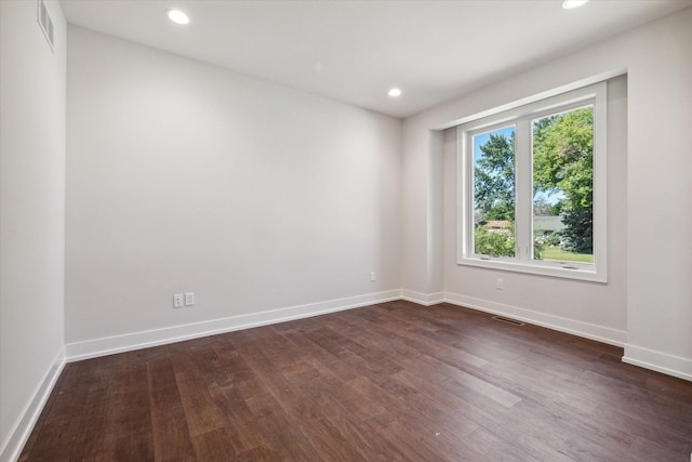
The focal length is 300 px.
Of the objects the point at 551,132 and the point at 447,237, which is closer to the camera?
the point at 551,132

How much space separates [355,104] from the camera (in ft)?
13.8

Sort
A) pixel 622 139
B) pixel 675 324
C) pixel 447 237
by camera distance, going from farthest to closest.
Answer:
1. pixel 447 237
2. pixel 622 139
3. pixel 675 324

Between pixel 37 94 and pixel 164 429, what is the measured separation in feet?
6.95

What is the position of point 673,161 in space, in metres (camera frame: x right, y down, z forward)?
(2.53, -0.54, 2.34)

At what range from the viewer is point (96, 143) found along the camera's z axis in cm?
261

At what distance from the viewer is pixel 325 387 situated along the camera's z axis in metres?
2.12

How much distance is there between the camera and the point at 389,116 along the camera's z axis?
4.63 m

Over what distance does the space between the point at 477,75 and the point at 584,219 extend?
1.92m

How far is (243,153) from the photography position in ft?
10.9

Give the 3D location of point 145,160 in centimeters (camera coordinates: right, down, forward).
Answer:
(-186, -65, 281)

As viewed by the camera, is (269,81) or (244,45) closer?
(244,45)

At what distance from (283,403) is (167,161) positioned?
94.8 inches

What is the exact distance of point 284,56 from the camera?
9.83ft

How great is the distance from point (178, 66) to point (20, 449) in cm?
308

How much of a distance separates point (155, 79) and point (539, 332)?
181 inches

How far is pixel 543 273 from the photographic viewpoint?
11.2 ft

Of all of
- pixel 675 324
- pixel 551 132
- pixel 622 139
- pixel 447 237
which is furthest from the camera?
pixel 447 237

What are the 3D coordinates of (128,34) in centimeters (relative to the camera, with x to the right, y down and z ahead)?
(-190, -172, 264)

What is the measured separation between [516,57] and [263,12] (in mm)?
2413

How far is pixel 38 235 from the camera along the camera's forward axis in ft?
6.11

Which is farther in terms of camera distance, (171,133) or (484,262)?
(484,262)

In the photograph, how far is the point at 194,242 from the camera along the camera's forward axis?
3049 mm
